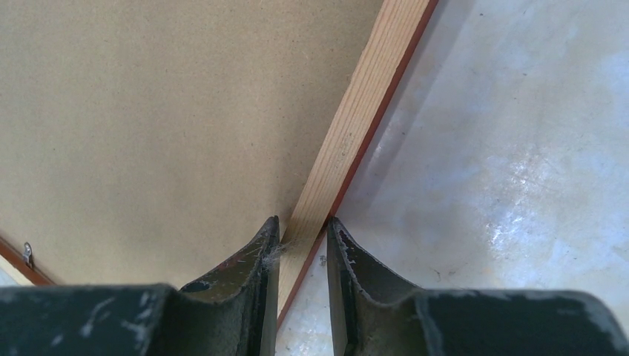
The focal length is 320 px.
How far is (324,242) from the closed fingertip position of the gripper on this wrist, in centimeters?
1.5

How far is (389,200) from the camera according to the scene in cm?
13.9

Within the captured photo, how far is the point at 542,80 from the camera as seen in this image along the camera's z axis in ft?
0.356

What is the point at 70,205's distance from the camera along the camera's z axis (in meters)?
0.221

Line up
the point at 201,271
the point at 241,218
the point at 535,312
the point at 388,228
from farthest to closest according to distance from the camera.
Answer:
the point at 201,271
the point at 241,218
the point at 388,228
the point at 535,312

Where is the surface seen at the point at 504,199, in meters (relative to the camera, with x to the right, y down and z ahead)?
(0.072, 0.007, 0.121)

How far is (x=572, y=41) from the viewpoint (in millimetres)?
103

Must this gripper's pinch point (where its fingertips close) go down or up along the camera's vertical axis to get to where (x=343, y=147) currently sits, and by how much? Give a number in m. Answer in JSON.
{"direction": "up", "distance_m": 0.034}

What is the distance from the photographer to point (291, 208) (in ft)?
0.493

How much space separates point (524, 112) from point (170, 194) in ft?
0.564

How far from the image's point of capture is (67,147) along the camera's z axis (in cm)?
20.8

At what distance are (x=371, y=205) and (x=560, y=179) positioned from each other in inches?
2.74

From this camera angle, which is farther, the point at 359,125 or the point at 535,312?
the point at 359,125

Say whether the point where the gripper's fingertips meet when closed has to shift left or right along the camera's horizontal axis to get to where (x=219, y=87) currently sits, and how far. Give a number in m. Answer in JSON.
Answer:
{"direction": "left", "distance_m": 0.041}

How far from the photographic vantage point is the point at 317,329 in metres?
0.170

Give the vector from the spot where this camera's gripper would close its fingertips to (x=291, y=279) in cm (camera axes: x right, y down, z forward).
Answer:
(-0.7, 2.7, 0.5)

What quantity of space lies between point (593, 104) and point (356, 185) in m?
0.087

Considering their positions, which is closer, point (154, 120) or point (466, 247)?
point (466, 247)

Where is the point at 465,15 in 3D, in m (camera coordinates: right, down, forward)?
(0.054, -0.059, 0.113)

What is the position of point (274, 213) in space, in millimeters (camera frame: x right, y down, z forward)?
(-20, 16, 155)

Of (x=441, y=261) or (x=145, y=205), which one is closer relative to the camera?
(x=441, y=261)

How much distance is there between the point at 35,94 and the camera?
0.210m

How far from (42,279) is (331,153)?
0.887 feet

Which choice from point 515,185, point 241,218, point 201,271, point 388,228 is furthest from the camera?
point 201,271

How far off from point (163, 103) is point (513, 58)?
0.158 m

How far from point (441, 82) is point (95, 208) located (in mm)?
221

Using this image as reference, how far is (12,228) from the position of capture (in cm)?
26.0
